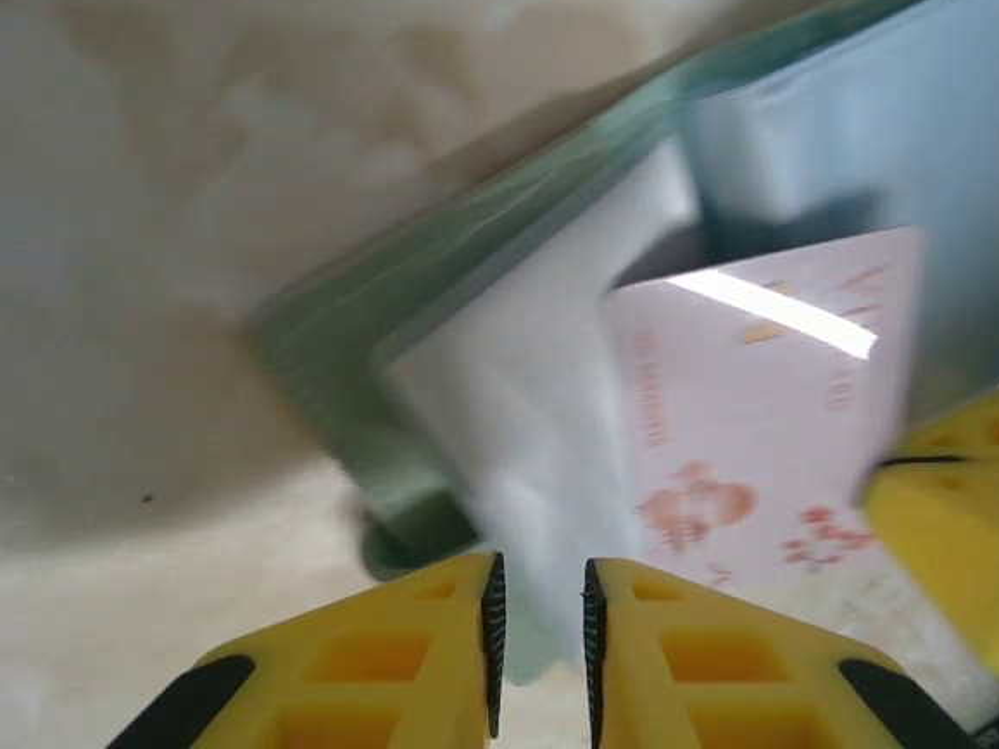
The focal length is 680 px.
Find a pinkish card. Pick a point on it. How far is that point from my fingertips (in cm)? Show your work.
Where the fingertips would meet: pixel (546, 588), depth ≈ 9.4 cm
Pinkish card: pixel (765, 365), depth ≈ 12.2 cm
Ahead = object depth - fingertip depth = 12.2 - 9.4 = 2.8 cm
Right of the fingertips ≈ 4.0 cm
Down from the fingertips ≈ -3.0 cm
Straight-line distance = √(ahead² + right² + down²) = √(2.8² + 4.0² + (-3.0)²) = 5.7 cm
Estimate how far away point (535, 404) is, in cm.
11.9
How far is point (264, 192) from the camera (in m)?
0.086
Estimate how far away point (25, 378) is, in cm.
8.0
